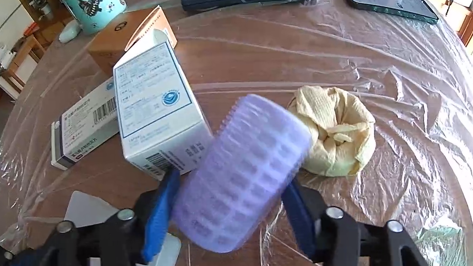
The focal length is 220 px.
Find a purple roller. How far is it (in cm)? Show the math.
Position in the image: (261, 145)
Edge pixels: (206, 154), (276, 199)
Span in pixels = √((276 − 206)² + (199 − 154)²) = 83 px
Real span ≈ 3.7 cm
Depth = focal length × real span / span in pixels = 220 × 3.7 / 83 = 9.8 cm
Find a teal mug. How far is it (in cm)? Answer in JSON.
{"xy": [94, 1], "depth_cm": 22.6}
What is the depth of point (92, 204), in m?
0.110
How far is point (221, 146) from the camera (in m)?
0.095
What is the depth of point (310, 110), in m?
0.116
